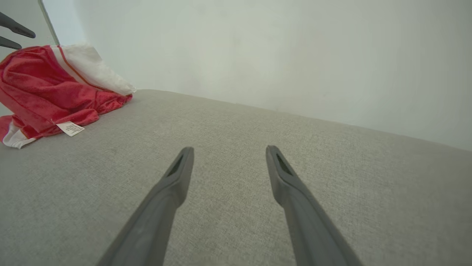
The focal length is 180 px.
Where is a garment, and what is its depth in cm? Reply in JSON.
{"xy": [61, 88], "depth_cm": 28.9}
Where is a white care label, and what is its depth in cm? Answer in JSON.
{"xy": [68, 126], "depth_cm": 29.5}
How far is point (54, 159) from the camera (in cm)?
24.2
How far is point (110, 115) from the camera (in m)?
0.349
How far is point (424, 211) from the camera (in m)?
0.149
